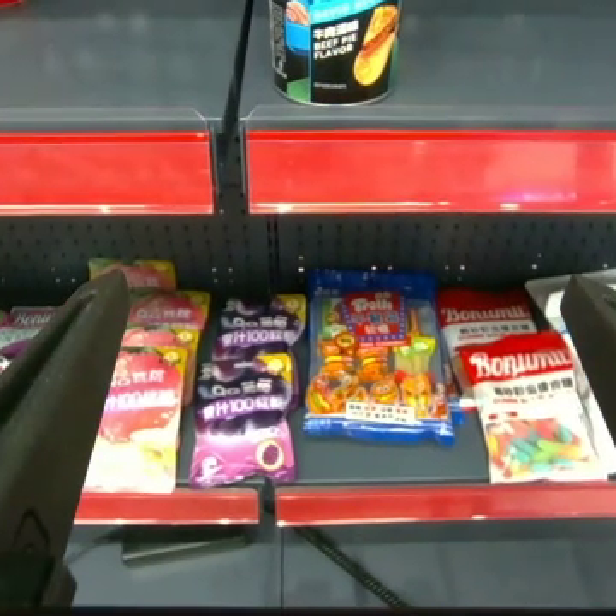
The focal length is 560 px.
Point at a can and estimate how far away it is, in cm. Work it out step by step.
Location: (332, 35)
Opposite edges: (272, 52), (396, 52)
Size in the image = 396 − 272 = 124 px
Real size ≈ 6.1 cm
Depth = focal length × real size ÷ size in the image = 560 × 6.1 ÷ 124 = 27.5 cm
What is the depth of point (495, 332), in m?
0.68
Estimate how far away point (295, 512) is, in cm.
58.5
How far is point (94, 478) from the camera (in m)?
0.58
